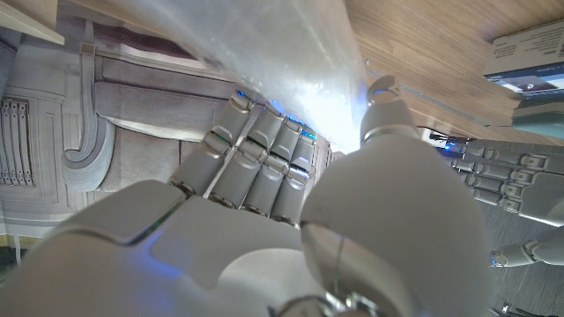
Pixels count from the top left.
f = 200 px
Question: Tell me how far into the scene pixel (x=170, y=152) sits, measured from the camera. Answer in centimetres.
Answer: 57.2

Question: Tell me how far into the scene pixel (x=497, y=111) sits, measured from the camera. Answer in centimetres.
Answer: 40.6

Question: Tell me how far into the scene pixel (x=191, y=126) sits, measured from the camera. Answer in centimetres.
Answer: 56.9

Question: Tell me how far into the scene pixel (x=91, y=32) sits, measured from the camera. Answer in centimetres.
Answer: 45.2

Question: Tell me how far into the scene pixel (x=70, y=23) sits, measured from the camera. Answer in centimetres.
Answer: 44.2

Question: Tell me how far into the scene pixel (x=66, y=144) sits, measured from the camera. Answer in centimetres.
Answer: 46.6

